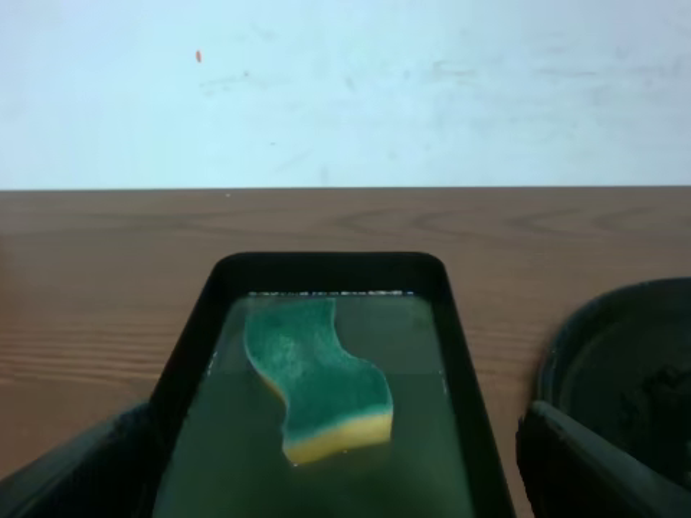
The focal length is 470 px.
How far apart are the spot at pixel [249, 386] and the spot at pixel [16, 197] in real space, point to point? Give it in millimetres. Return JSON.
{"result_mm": 503}
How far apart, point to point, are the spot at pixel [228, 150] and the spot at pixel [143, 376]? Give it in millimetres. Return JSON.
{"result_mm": 342}
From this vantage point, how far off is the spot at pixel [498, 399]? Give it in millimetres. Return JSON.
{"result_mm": 308}
